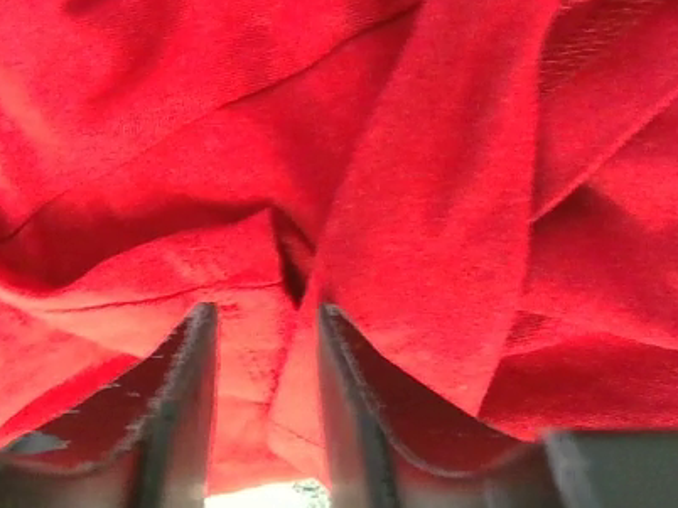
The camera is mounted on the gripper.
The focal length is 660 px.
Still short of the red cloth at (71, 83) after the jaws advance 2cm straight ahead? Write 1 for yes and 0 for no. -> 1
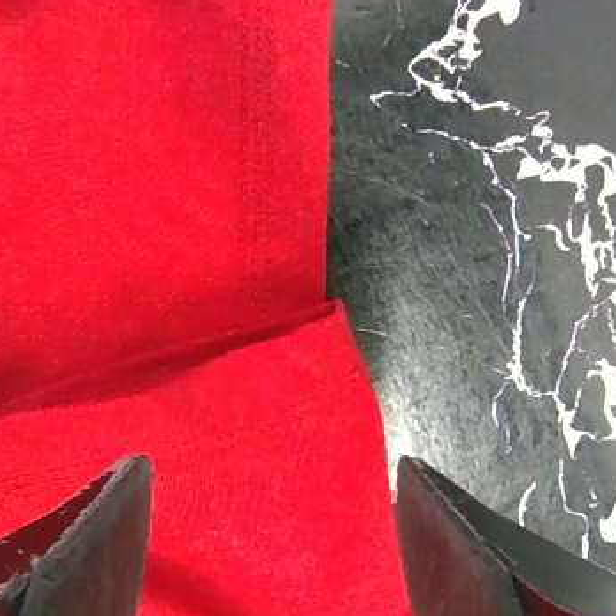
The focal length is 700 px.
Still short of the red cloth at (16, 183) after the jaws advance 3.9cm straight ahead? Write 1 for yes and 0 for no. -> 1
